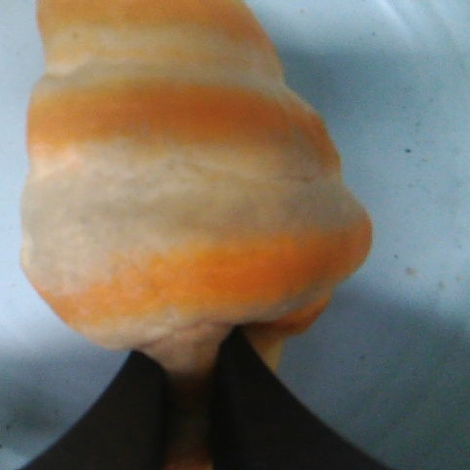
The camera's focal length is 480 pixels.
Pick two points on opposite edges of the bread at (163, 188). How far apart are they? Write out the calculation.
Real span ≈ 6.5 cm
Endpoints: (25, 188), (347, 188)
Span in the image = 347 − 25 = 322 px
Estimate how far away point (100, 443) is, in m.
0.07
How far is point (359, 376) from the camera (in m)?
0.13
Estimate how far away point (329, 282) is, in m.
0.10
